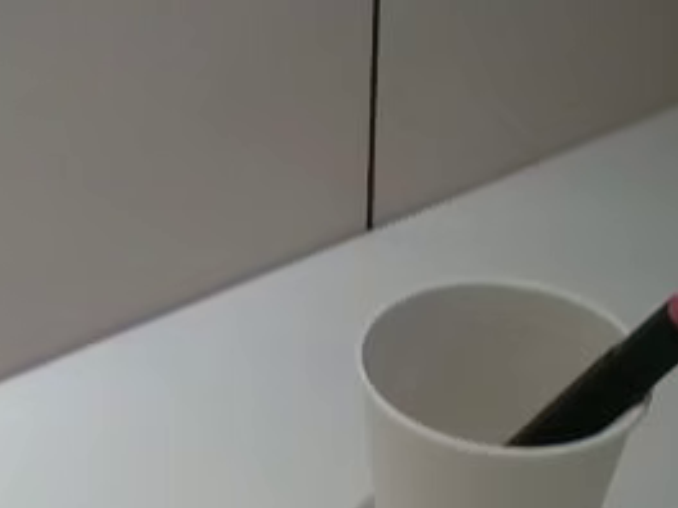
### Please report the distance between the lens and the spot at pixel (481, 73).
61 cm.

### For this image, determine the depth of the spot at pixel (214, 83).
The spot at pixel (214, 83) sits about 49 cm away.

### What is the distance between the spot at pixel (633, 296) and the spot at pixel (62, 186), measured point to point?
It's about 30 cm.

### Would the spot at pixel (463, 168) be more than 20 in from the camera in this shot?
Yes

